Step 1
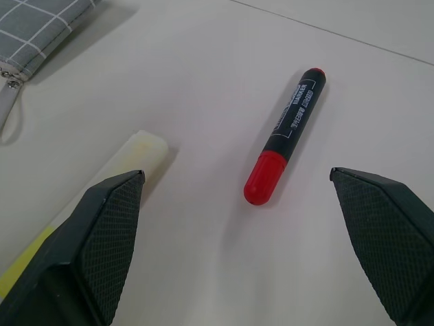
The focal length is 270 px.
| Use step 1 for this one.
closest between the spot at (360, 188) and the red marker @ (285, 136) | The spot at (360, 188) |
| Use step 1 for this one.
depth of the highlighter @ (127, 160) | 0.179m |
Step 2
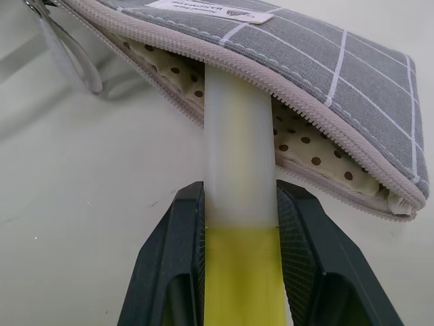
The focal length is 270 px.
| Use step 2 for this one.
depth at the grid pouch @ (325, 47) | 0.110m |
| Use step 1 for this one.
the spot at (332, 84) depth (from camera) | 0.223m |
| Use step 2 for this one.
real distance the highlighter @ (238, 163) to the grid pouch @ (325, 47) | 0.064m |
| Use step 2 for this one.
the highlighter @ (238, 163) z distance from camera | 0.091m |
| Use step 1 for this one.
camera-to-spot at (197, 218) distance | 0.161m |
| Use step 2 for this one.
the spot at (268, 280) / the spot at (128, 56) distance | 0.096m |
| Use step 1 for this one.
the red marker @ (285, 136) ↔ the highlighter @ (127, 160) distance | 0.107m |
